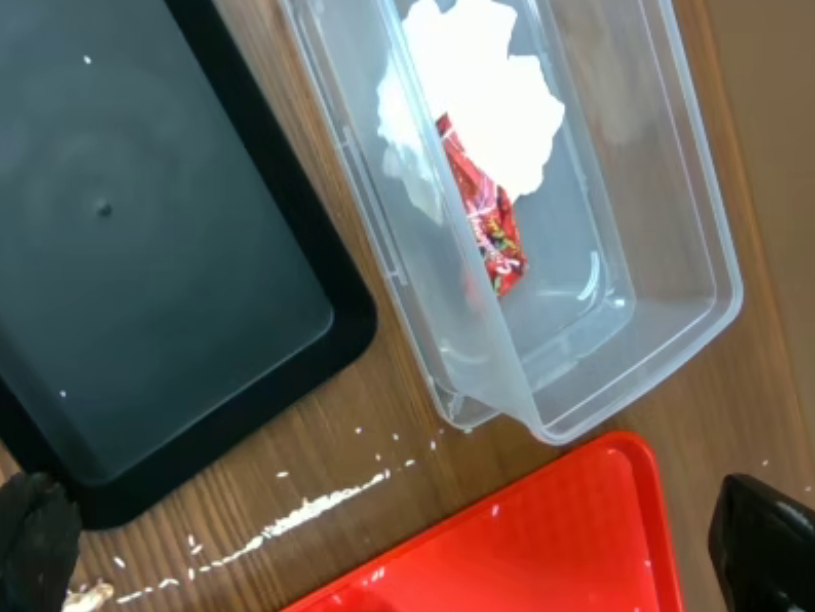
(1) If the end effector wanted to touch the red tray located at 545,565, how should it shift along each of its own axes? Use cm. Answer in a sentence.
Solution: Move the gripper 11.2 cm to the right, 33.3 cm down and 27.0 cm forward.
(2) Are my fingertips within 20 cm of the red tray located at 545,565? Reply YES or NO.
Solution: NO
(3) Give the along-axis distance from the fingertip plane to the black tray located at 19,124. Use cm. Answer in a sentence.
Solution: The fingertips would draw level with the black tray located at 19,124 after a forward move of 25.2 cm.
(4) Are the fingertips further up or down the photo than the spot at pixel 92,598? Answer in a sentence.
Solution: The fingertips are further up in the photo.
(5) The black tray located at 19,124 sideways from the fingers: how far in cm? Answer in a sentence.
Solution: The TCP must translate sideways to align with the black tray located at 19,124, by 18.3 cm to the left.
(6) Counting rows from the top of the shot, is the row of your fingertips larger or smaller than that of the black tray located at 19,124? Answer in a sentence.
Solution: The row number is larger for the fingertips.
